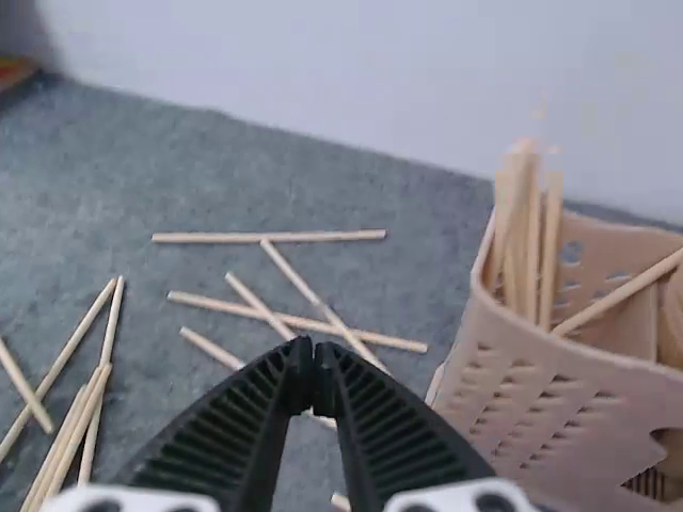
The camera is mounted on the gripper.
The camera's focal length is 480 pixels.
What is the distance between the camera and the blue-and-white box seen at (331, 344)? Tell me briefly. I can't spot any blue-and-white box.
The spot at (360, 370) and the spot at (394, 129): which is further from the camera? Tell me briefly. The spot at (394, 129), it's more distant.
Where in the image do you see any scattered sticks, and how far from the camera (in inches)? (287, 320), 13.8in
